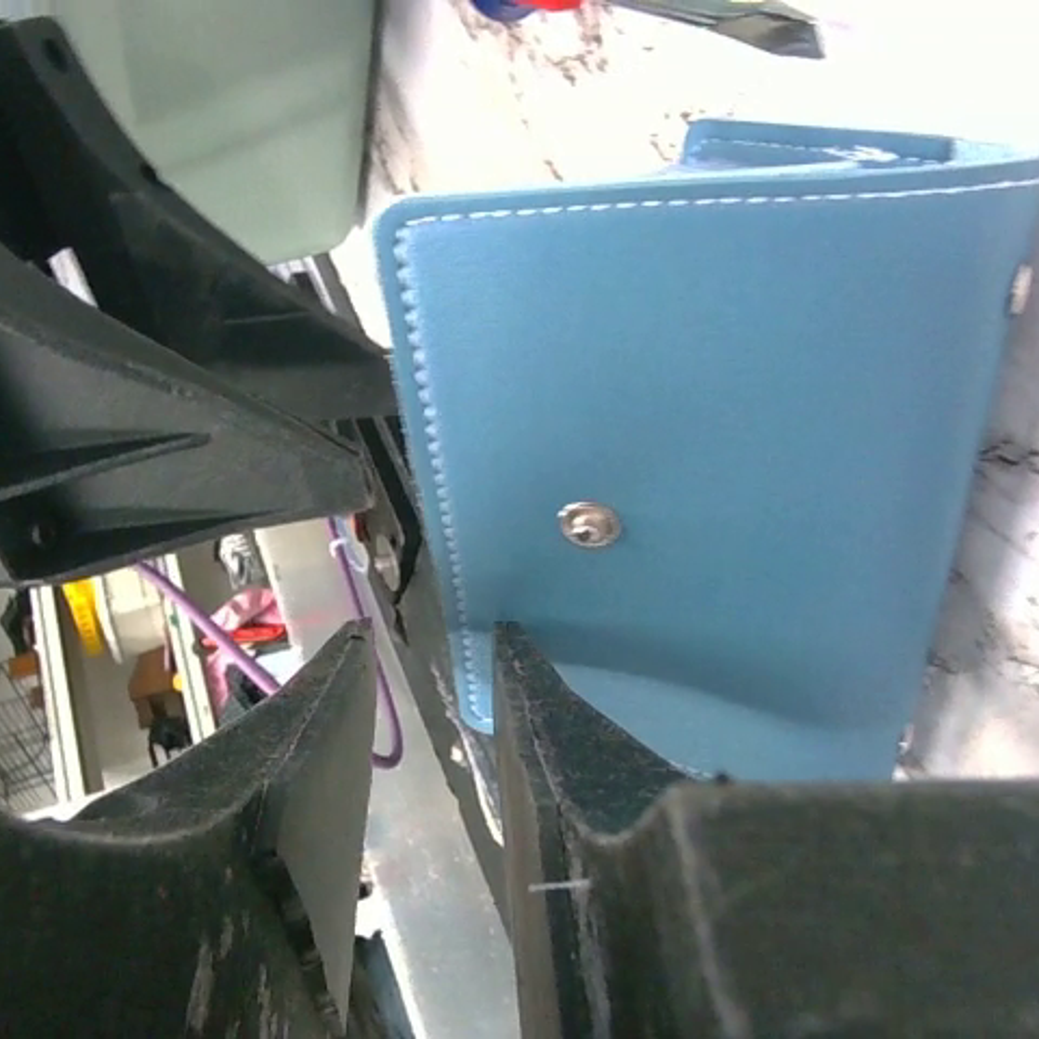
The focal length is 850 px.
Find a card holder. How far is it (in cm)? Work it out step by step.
Pixel: (734, 351)
Endpoints: (404, 421), (970, 468)
Size in pixels = √((970 - 404)² + (468 - 421)²) = 568 px
True size ≈ 7.7 cm
Distance = focal length × true size / size in pixels = 850 × 7.7 / 568 = 11.5 cm
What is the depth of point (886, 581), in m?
0.120
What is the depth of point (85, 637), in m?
2.264
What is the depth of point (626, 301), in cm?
10.7
